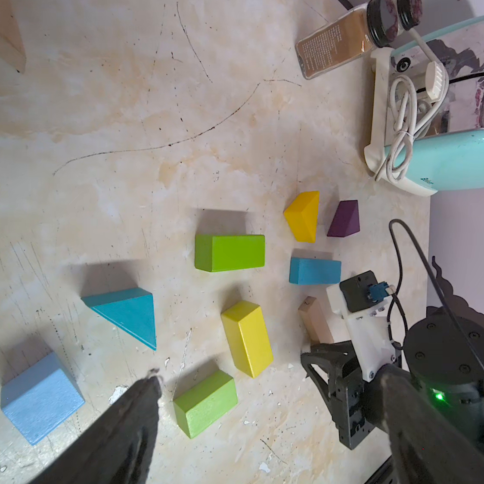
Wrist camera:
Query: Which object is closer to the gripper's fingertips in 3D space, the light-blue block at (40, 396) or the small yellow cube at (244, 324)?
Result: The light-blue block
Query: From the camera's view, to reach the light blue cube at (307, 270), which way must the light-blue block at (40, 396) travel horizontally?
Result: Right
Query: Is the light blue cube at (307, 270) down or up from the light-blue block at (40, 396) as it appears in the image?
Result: Up
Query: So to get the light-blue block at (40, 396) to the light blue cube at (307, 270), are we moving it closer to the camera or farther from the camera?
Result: Farther
